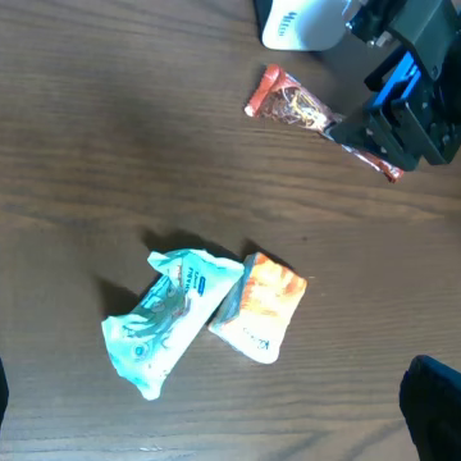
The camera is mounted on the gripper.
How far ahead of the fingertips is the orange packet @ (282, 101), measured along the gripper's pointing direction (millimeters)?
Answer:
354 mm
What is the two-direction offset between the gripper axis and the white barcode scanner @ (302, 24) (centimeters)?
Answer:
right 9.7 cm / up 7.5 cm
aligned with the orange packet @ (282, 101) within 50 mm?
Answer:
no
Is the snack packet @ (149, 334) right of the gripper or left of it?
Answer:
left
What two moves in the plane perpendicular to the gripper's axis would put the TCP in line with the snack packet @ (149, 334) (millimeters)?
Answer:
left 38 mm / down 124 mm
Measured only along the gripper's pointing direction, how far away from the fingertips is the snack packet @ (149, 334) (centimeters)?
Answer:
16.3 cm
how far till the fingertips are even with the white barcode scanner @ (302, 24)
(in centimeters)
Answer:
38.1 cm
